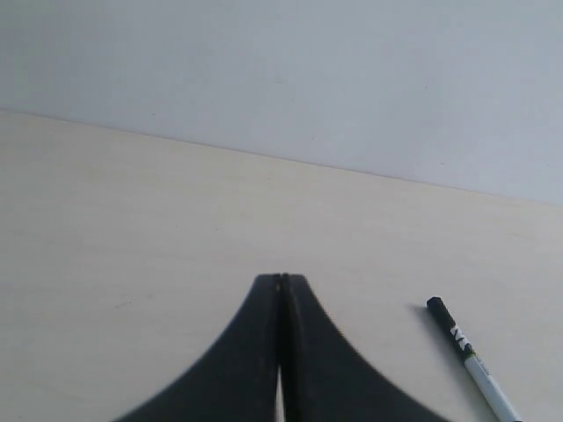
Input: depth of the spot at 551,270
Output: roughly 61.1cm
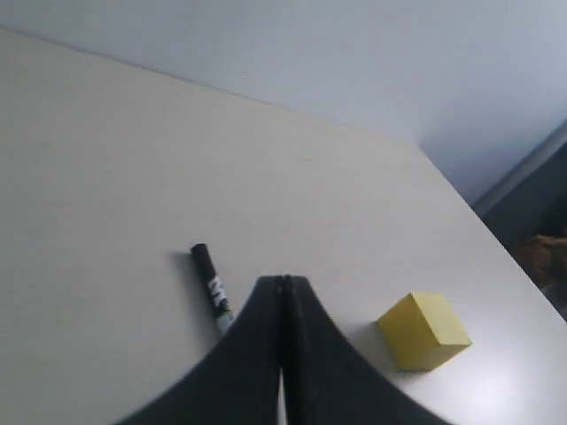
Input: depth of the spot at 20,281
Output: roughly 31.9cm
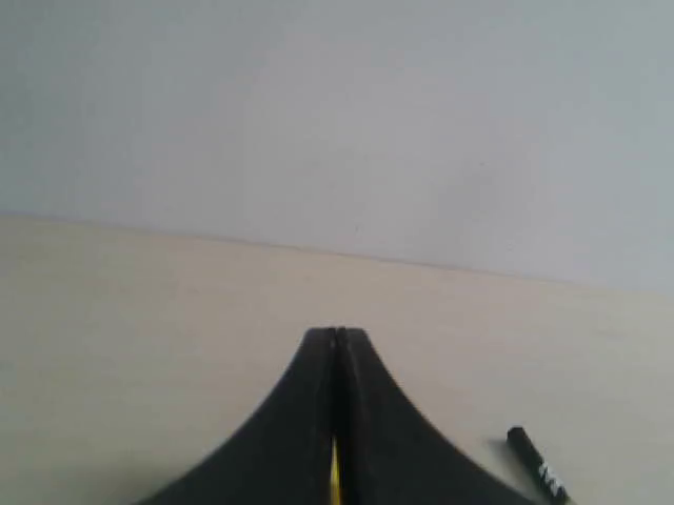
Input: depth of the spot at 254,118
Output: roughly 62.3cm
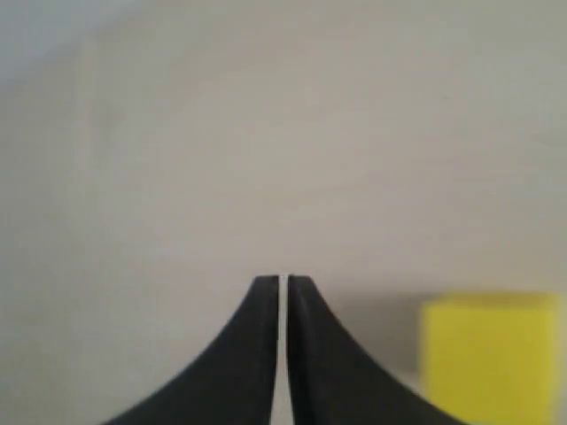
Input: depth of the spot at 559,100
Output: roughly 26.1cm
